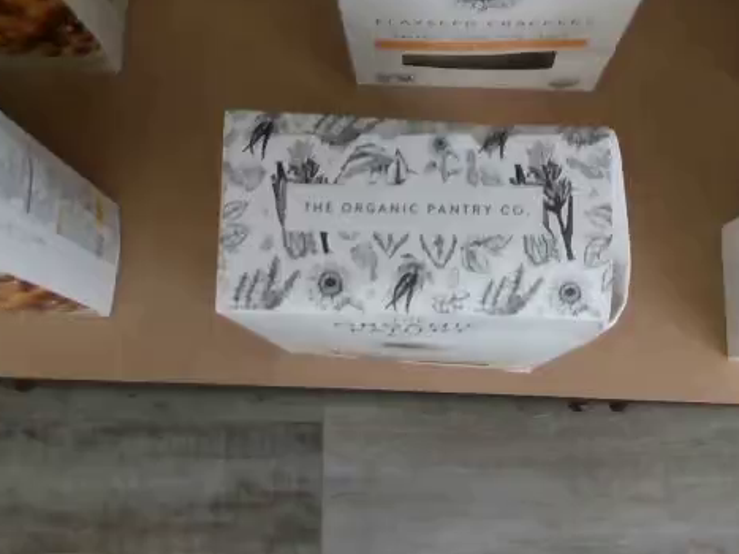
What distance is the point at (x=371, y=78) from the camera at? Give it in inches. Return JSON. Answer: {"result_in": 18.6}
Does the point at (x=720, y=462) lie farther from the camera than the point at (x=374, y=274)? Return JSON. Answer: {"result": true}
Would you say the point at (x=318, y=485) sits under 50 inches away from the camera? Return JSON. Answer: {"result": true}
